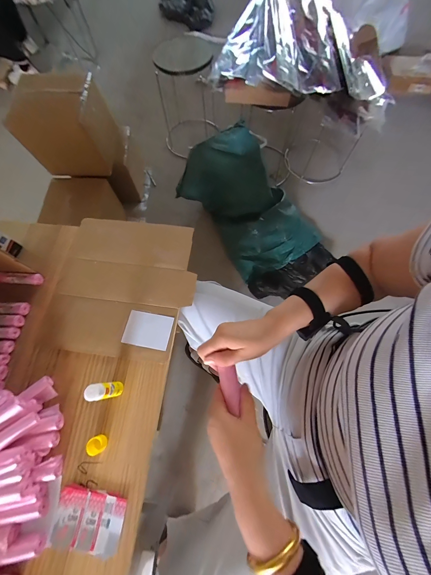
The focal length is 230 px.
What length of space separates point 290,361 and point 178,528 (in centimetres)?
55.4

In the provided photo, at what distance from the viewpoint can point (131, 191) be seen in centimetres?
122.1

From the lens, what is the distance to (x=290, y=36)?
90.4 cm

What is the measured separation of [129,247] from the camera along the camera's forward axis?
0.631m

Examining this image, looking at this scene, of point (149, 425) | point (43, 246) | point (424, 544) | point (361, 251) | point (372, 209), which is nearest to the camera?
point (424, 544)

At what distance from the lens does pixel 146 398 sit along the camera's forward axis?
0.521m

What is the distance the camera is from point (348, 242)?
3.751 feet

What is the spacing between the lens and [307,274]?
3.657 feet

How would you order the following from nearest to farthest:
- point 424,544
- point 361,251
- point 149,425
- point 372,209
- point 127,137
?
point 424,544 → point 361,251 → point 149,425 → point 127,137 → point 372,209

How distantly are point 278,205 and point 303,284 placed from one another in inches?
15.22

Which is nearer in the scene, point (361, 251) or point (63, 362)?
point (361, 251)

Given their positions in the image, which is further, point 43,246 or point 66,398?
point 43,246

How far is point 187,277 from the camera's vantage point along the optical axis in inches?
23.64

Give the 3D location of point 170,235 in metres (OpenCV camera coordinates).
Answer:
(-0.124, -0.144, 0.643)

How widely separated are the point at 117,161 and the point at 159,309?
89.4 centimetres

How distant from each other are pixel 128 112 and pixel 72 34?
1218mm

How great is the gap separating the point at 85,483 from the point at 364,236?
6.483 ft

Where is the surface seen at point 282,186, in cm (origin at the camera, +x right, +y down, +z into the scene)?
(37.6, -57.2, 131.4)

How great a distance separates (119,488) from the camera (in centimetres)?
45.3

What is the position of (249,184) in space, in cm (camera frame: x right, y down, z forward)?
(16.1, -49.5, 111.3)

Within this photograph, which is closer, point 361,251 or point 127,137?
point 361,251

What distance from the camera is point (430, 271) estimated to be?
222 mm

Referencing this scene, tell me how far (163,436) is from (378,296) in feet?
2.968
